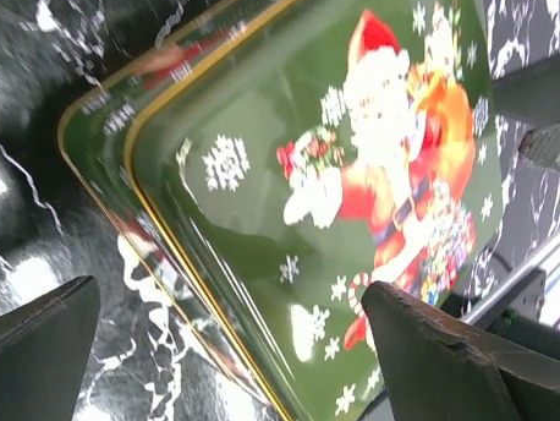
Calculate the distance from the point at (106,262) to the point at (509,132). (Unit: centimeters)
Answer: 35
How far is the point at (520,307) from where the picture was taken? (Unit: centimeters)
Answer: 49
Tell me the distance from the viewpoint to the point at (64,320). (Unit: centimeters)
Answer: 12
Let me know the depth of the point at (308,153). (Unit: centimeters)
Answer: 15
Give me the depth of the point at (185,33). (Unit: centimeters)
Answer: 17
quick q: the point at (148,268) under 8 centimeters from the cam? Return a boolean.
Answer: False
